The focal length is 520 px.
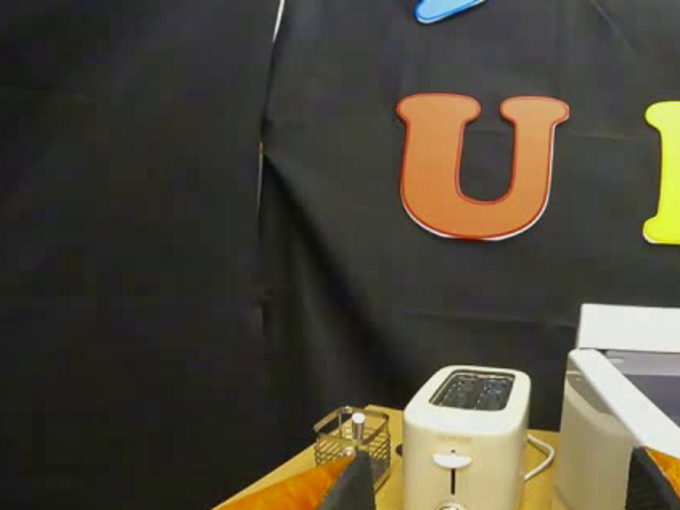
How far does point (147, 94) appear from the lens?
30.52 inches

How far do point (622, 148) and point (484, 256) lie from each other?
324mm

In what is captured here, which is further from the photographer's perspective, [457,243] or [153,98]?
[457,243]

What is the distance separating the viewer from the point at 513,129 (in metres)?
0.835

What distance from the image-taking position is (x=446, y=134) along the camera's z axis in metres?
0.879

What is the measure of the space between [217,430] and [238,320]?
0.794 ft

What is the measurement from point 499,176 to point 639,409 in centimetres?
64.1

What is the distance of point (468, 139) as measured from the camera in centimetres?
86.9

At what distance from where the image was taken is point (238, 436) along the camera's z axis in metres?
0.969

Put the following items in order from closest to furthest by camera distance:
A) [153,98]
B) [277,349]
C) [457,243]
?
[153,98] < [457,243] < [277,349]

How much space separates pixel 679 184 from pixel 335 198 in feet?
2.030

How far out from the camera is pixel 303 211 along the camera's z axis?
3.211ft

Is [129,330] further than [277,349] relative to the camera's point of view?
No

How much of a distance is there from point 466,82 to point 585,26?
257mm

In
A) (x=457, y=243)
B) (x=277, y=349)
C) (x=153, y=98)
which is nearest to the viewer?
(x=153, y=98)

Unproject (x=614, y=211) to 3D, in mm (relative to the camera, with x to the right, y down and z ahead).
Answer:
(453, -83, 764)

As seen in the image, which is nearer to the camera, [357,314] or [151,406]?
[151,406]

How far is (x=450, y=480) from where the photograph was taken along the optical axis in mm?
458

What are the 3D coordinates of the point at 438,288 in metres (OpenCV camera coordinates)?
(0.172, 0.068, 0.896)

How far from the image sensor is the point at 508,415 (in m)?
0.466

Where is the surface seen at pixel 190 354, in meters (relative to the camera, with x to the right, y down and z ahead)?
(-0.278, 0.196, 0.889)

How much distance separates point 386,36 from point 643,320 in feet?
2.478

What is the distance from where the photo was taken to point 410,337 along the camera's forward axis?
3.026ft
